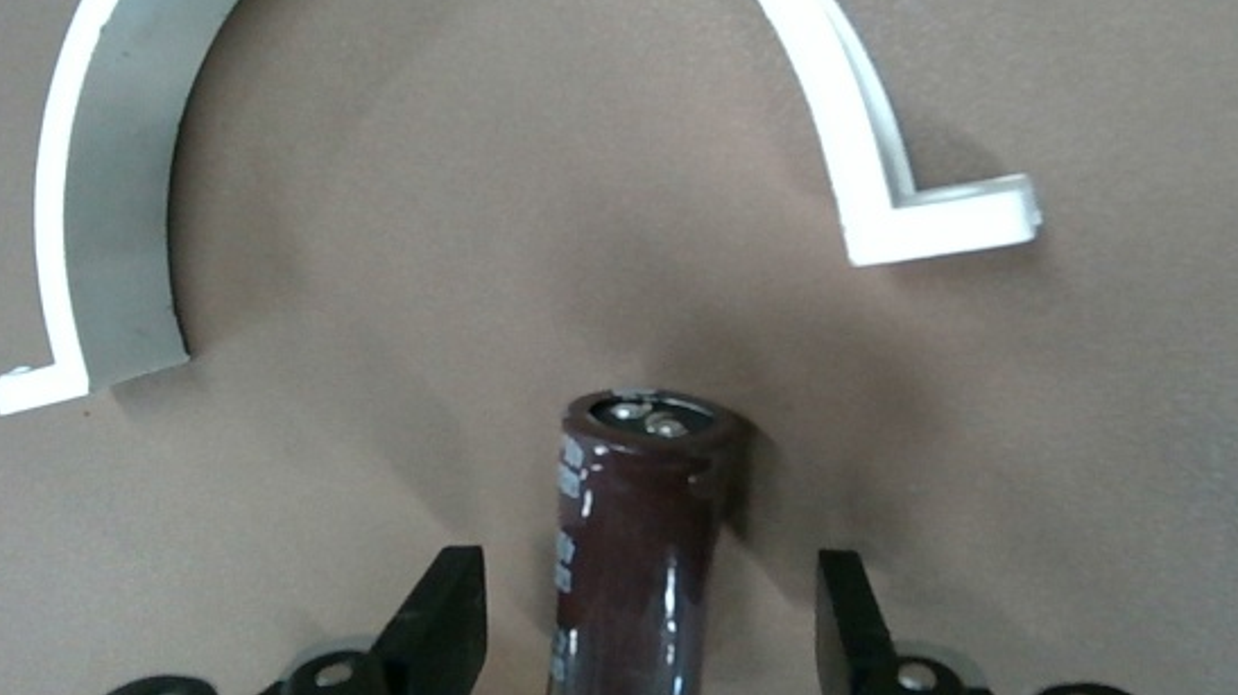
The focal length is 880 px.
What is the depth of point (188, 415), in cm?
19.4
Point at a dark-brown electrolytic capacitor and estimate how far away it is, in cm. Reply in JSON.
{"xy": [646, 460], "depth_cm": 13.9}
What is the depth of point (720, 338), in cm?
16.0
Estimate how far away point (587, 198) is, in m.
0.162
